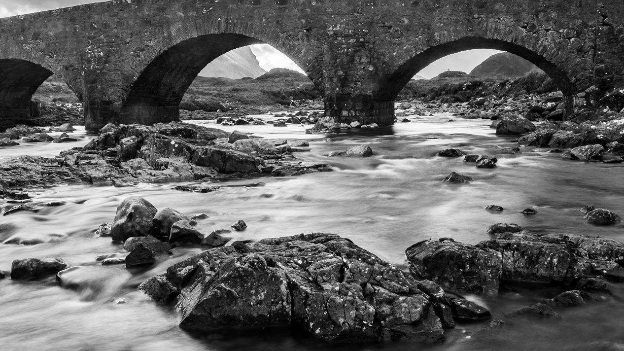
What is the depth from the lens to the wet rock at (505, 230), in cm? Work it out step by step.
Opposite edges: (487, 229), (523, 230)
Physical size parallel to the image plane ≈ 29.8 cm
Size in pixels = √((523 - 487)² + (230 - 229)²) = 36 px
Focal length ≈ 600 px
Distance = focal length × physical size / size in pixels = 600 × 29.8 / 36 = 496.7 cm
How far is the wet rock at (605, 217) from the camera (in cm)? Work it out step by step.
Opposite edges: (584, 218), (620, 218)
Physical size parallel to the image plane ≈ 34.3 cm
Size in pixels = 620 - 584 = 36 px
Distance = focal length × physical size / size in pixels = 600 × 34.3 / 36 = 571.7 cm
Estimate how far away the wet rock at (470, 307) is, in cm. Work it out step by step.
Opposite edges: (445, 299), (490, 315)
Physical size parallel to the image plane ≈ 27.9 cm
Size in pixels = √((490 - 445)² + (315 - 299)²) = 48 px
Distance = focal length × physical size / size in pixels = 600 × 27.9 / 48 = 348.8 cm
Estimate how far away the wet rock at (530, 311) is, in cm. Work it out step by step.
Opposite edges: (506, 316), (560, 317)
Physical size parallel to the image plane ≈ 32.1 cm
Size in pixels = √((560 - 506)² + (317 - 316)²) = 54 px
Distance = focal length × physical size / size in pixels = 600 × 32.1 / 54 = 356.7 cm
